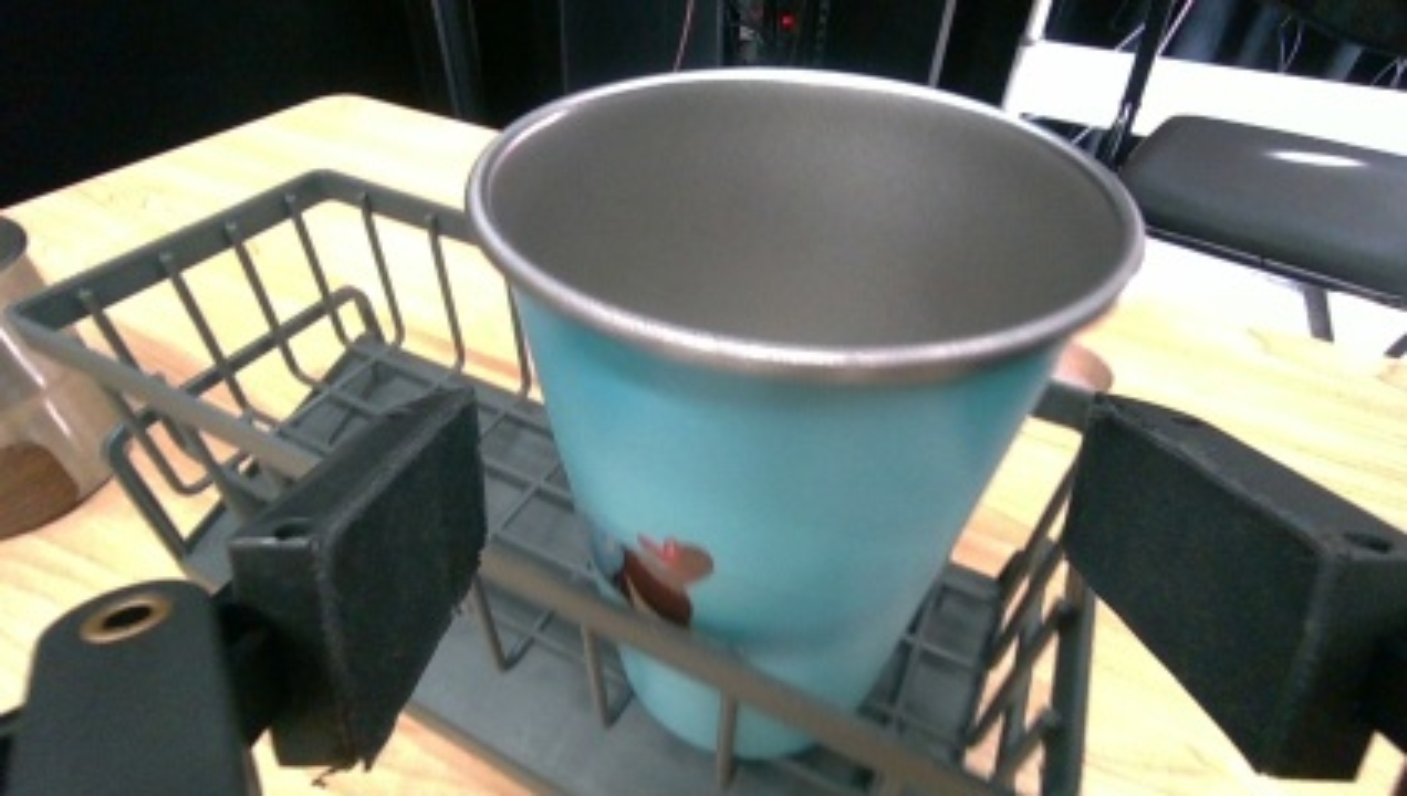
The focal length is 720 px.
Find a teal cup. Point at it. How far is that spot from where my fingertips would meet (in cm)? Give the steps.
Where the fingertips would meet: at (758, 453), depth ≈ 11.2 cm
Teal cup: at (808, 253), depth ≈ 13.5 cm
Ahead = object depth − fingertip depth = 13.5 − 11.2 = 2.3 cm
Right of the fingertips ≈ 1.1 cm
Down from the fingertips ≈ -3.6 cm
Total distance = √(ahead² + right² + down²) = √(2.3² + 1.1² + (-3.6)²) = 4.4 cm
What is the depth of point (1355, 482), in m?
0.274
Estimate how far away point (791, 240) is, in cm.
13.5
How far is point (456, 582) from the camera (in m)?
0.085
